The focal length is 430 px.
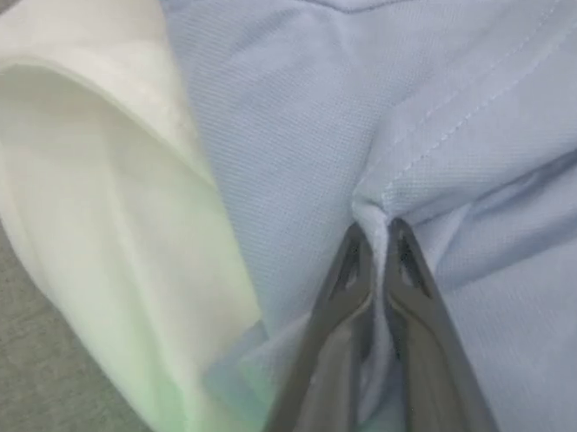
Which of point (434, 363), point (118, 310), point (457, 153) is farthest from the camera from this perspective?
point (118, 310)

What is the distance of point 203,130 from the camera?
0.379 feet

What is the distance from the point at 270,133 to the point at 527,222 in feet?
0.242

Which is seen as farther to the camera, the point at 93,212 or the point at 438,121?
the point at 93,212

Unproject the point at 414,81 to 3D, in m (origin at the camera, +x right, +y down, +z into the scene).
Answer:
(0.036, -0.039, 0.118)

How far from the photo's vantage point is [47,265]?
0.127m

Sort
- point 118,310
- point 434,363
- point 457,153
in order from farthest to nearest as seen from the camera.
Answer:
1. point 118,310
2. point 457,153
3. point 434,363

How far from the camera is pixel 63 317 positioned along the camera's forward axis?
0.130m

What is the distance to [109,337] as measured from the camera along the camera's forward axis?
119 mm

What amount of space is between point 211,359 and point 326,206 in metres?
0.049

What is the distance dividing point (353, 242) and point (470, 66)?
0.209 ft

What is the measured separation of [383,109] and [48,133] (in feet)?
0.313

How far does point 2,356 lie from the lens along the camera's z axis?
0.130 metres

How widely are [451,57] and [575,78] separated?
35mm

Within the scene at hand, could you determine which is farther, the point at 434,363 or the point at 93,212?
the point at 93,212

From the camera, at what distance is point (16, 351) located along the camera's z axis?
0.129 metres

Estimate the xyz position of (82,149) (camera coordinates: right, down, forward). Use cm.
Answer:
(-5.8, -1.9, 13.1)

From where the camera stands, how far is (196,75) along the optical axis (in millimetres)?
117

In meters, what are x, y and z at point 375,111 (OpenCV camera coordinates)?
(0.024, -0.030, 0.117)

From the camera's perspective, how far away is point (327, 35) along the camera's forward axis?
123 millimetres

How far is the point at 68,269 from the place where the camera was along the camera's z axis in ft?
0.416

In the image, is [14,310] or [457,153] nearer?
[457,153]

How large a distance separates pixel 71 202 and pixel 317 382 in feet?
0.320
